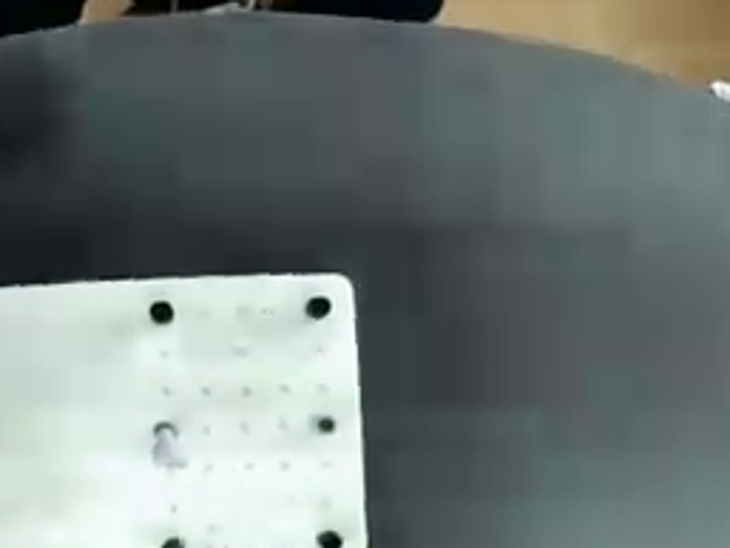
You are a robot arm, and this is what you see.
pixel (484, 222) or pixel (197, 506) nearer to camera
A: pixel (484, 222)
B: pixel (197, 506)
B: pixel (197, 506)
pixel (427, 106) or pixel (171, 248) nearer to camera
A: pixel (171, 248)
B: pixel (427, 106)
A: pixel (171, 248)
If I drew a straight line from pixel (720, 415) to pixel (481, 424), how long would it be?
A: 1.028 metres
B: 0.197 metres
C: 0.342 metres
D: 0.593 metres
B: 0.197 metres
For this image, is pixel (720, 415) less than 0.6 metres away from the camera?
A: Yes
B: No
A: Yes
